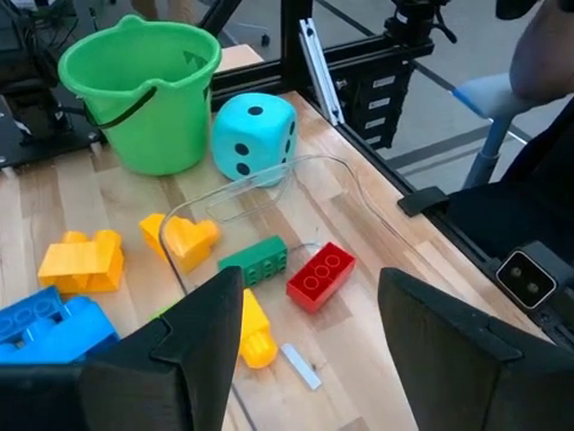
the surface at (159,103) camera distance ... 38.2 centimetres
3D distance between the surface at (343,305) and the surface at (452,102) ... 213.8 centimetres
deeper object, the surface at (288,116) vs the surface at (516,200) ... the surface at (516,200)
camera proximity the surface at (452,102) vs the surface at (294,243) ... the surface at (294,243)
the surface at (350,60) distance to camera ... 65.1 centimetres
the surface at (343,305) depth (from camera) ... 36.1 centimetres
